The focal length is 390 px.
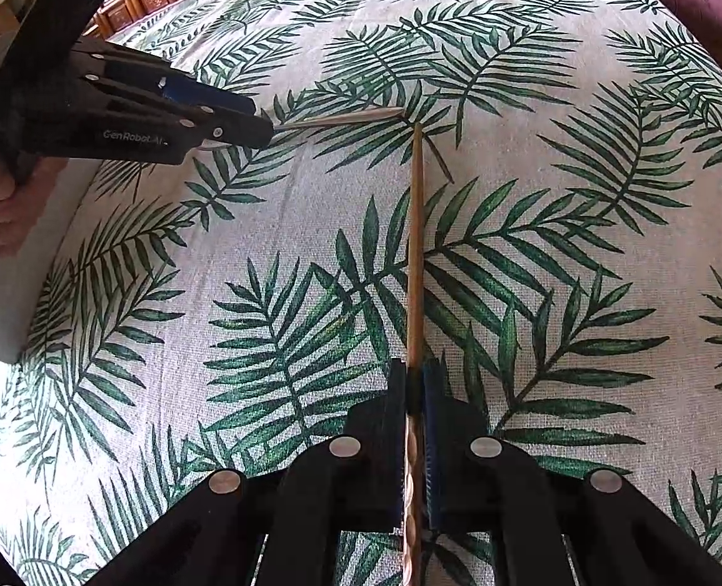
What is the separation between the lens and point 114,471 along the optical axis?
0.473 ft

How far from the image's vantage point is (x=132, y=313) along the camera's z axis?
180 mm

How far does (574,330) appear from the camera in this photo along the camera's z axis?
121 millimetres

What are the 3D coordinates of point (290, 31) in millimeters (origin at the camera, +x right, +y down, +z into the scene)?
(-70, -226, 278)

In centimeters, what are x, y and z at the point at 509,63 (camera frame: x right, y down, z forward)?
(8.6, -14.1, 19.2)

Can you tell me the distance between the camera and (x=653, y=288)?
11.7 centimetres

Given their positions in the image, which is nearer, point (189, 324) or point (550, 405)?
point (550, 405)

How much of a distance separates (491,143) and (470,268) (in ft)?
0.229

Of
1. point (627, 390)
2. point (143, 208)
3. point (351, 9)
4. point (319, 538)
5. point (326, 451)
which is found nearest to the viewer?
point (319, 538)

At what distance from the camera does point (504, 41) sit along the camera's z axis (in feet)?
0.666

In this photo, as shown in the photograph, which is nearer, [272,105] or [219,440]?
[219,440]

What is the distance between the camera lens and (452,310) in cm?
13.7

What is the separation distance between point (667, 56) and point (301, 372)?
31.0 cm

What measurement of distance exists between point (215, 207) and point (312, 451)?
0.156 metres

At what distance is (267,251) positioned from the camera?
17.1cm

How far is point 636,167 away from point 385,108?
0.445 ft

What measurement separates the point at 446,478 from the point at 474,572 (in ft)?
0.192

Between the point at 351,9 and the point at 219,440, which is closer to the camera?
the point at 219,440

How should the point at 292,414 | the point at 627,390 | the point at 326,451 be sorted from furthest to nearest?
the point at 292,414, the point at 627,390, the point at 326,451

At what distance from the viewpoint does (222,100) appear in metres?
0.199

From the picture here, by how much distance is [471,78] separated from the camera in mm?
192

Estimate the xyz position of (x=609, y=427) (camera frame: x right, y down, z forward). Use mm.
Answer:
(81, 46, 103)

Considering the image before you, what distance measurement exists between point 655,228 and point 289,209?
0.547 ft
